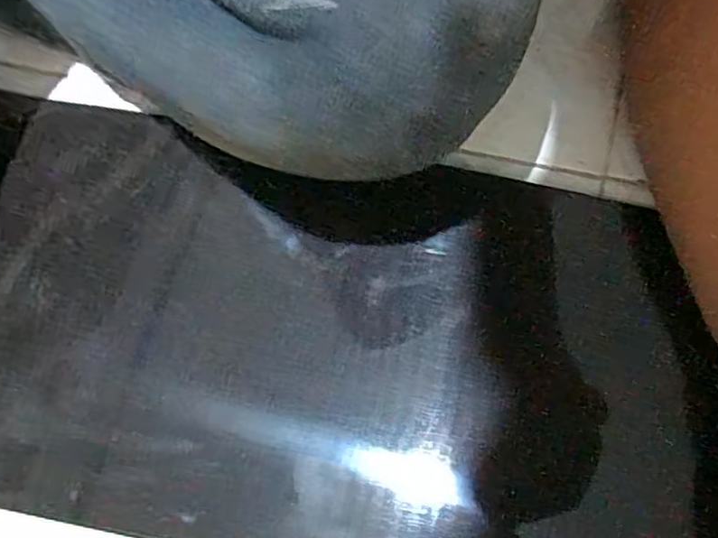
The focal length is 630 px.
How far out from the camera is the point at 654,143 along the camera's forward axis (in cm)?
32.3

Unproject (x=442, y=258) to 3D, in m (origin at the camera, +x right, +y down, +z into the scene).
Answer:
(0.049, -0.004, 0.340)

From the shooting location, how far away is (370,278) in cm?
34.4

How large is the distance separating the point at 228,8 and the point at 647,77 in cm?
20.8

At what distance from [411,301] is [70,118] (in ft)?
0.693

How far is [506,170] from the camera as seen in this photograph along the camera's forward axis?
0.357m

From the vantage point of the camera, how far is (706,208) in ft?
0.990

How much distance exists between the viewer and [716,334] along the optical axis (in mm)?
281

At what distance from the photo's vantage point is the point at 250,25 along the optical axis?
0.247m

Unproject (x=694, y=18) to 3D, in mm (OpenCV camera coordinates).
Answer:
(169, -124, 304)

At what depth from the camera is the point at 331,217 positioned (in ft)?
1.163

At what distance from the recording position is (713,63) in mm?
301

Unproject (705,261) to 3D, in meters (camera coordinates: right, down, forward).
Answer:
(0.177, -0.004, 0.294)

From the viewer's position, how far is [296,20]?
0.238m

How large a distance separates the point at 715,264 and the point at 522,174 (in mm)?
116
